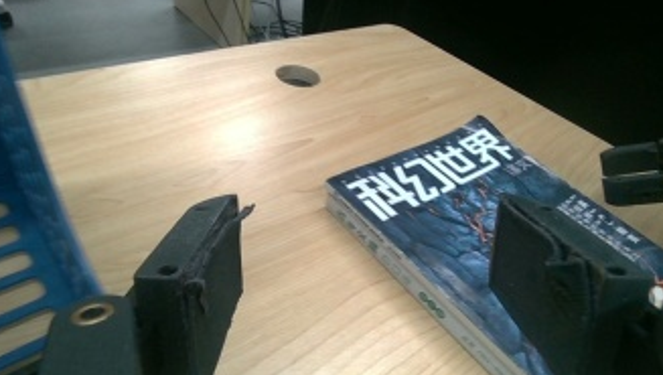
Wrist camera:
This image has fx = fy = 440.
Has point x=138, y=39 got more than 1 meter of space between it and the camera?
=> yes
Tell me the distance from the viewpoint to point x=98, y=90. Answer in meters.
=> 0.395 meters
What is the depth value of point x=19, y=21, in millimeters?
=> 1679 millimeters
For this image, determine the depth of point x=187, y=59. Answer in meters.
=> 0.468 meters
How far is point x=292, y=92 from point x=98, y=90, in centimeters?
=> 18.3 centimeters
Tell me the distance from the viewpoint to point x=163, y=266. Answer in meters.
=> 0.069 meters
